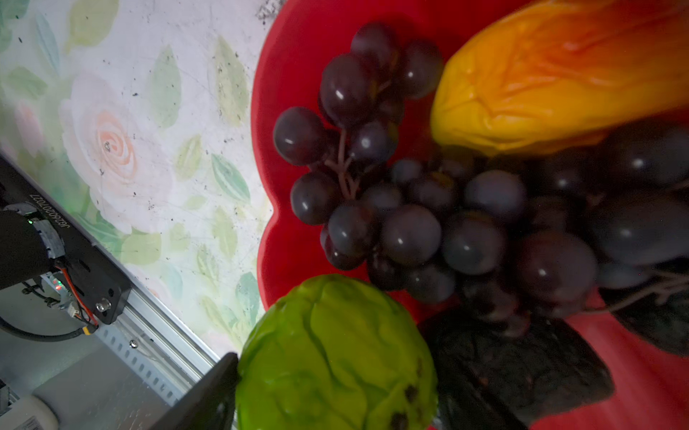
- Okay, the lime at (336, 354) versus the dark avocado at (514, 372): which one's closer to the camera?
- The lime
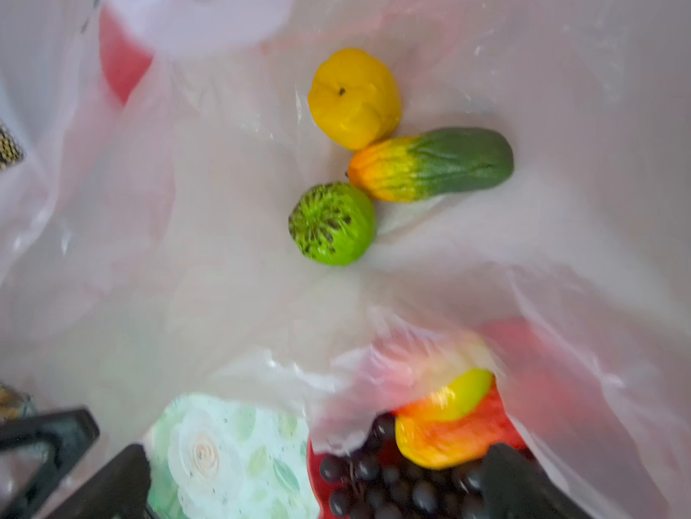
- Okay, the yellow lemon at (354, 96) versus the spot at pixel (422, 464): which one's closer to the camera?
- The spot at pixel (422, 464)
